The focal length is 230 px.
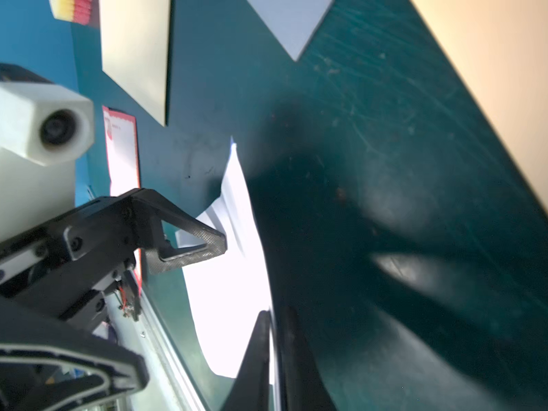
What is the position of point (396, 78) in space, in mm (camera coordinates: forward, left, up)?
(80, -43, 42)

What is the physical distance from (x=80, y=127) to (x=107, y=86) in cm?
28.0

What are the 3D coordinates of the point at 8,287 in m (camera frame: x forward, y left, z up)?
(0.117, 0.136, -0.039)

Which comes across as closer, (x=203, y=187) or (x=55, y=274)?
(x=55, y=274)

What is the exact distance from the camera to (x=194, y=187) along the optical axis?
0.194 metres

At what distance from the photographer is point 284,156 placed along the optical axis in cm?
12.1

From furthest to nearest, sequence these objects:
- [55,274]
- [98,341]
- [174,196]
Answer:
[174,196]
[55,274]
[98,341]

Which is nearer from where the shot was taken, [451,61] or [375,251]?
[451,61]

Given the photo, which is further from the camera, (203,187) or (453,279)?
(203,187)

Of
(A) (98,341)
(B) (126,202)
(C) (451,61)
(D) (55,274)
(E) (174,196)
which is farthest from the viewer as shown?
(E) (174,196)

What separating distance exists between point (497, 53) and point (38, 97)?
0.170 m

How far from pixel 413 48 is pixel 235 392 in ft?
0.369

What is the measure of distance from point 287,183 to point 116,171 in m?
0.349

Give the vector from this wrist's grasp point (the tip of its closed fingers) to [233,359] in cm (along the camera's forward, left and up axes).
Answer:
(8.6, 3.0, -6.5)

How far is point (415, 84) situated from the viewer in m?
0.077

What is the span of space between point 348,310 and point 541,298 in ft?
0.210

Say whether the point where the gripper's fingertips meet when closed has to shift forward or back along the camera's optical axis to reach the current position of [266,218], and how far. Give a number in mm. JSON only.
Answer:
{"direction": "forward", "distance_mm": 42}

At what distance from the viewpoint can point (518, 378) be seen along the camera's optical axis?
0.076 m

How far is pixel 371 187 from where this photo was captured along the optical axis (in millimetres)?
94

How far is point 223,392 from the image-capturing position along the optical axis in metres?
0.233

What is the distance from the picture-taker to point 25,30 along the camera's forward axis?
0.411 metres

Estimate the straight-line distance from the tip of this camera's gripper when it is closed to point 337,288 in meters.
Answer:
0.038

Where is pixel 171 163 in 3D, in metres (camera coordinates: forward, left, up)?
(0.218, 0.098, 0.038)

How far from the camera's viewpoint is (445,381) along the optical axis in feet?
0.295

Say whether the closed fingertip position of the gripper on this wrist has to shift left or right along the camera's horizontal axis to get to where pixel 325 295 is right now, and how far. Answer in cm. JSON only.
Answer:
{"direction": "right", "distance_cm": 2.8}

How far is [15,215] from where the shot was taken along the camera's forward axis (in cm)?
11.6
